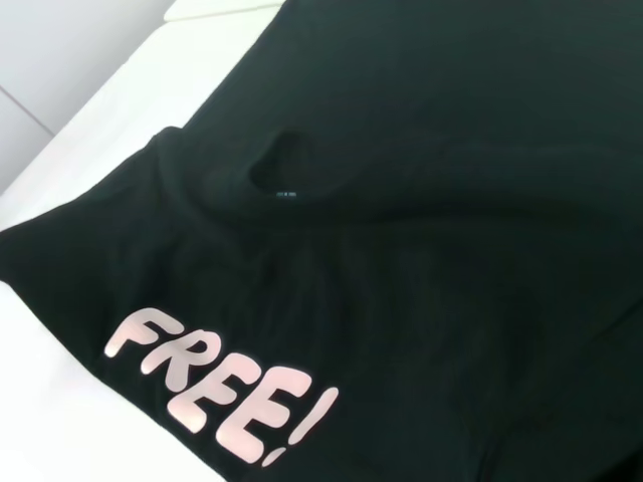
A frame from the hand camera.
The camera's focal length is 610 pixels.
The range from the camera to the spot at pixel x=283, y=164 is 0.451 meters.
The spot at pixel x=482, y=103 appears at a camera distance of 0.390 meters.
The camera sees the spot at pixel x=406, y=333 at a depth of 0.311 meters.
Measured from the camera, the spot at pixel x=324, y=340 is 0.333 meters away.
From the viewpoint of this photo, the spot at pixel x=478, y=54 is 0.423 meters away.
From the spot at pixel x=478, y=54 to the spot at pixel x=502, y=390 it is 0.252 meters.
